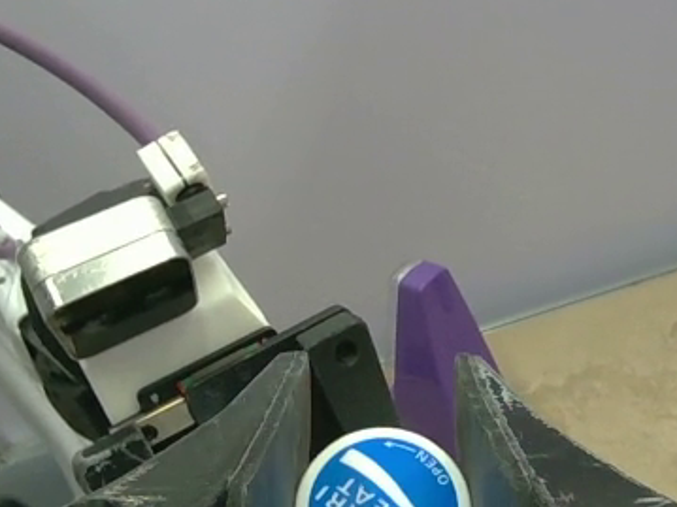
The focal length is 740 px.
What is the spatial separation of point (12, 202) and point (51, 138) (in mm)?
82

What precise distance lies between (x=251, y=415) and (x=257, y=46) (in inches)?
25.82

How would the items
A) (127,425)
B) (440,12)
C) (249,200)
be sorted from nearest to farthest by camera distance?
(127,425) < (440,12) < (249,200)

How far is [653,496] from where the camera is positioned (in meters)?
0.08

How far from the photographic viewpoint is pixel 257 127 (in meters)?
0.76

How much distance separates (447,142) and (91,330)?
62.1 cm

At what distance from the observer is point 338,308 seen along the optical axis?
24.8cm

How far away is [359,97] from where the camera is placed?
758 mm

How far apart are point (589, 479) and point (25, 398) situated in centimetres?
52.5

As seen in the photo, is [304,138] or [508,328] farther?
[508,328]

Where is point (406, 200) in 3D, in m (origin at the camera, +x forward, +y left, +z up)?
(0.819, -0.076, 0.058)

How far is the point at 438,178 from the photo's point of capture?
2.663ft

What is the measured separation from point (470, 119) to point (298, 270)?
25.1 centimetres

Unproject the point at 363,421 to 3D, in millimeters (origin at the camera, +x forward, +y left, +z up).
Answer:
(236, -8, -54)

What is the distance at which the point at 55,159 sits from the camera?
2.452ft

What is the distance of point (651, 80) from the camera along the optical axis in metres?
0.79

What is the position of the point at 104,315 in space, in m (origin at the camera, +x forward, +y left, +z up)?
(0.216, 0.066, -0.018)

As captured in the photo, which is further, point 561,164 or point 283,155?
point 561,164

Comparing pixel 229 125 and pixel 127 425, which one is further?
pixel 229 125

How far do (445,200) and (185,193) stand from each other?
0.62 meters

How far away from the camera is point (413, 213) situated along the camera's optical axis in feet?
2.71

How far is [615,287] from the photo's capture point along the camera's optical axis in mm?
878

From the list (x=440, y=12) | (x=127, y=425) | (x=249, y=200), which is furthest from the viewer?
(x=249, y=200)
